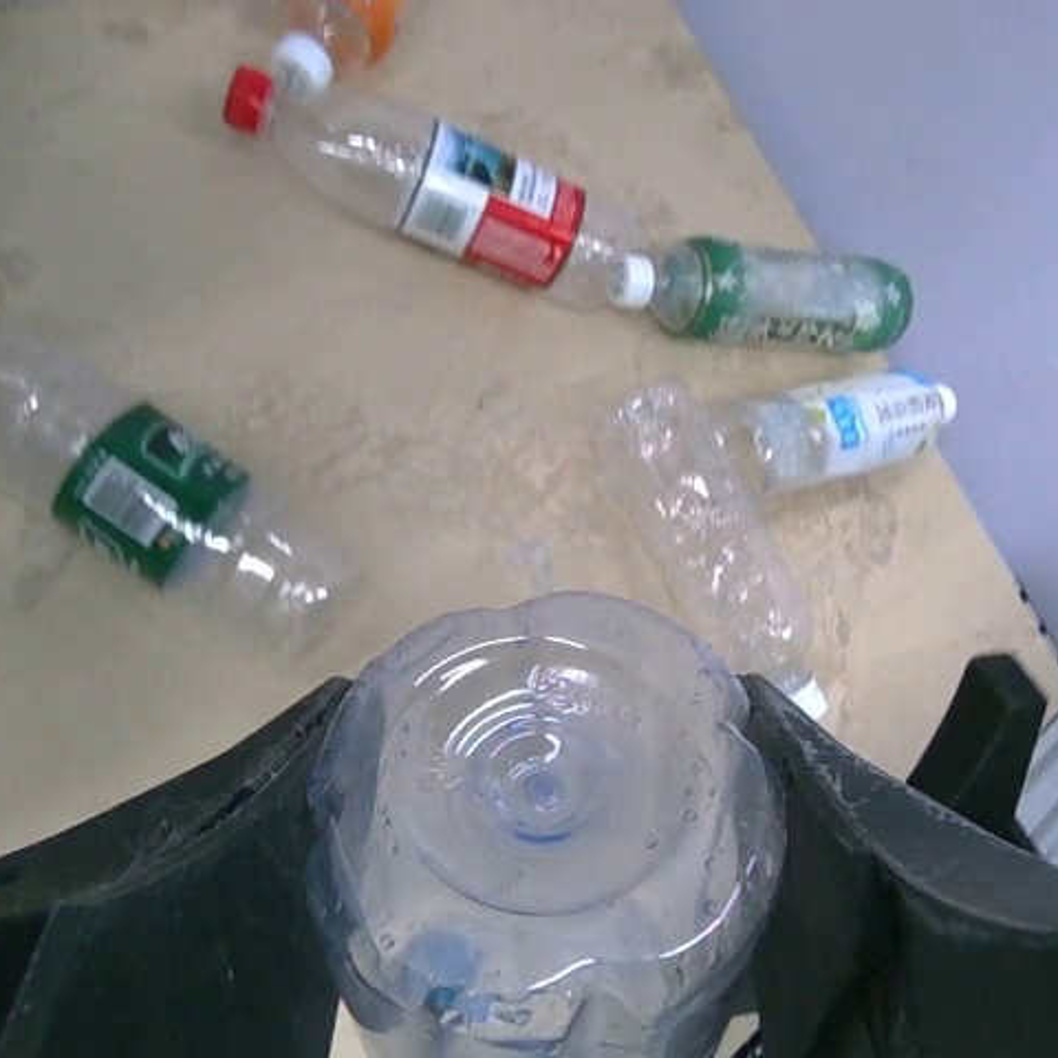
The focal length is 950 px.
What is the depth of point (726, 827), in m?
0.119
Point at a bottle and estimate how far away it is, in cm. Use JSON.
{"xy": [78, 446], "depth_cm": 38.3}
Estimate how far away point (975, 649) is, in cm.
66.8
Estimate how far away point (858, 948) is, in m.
0.074
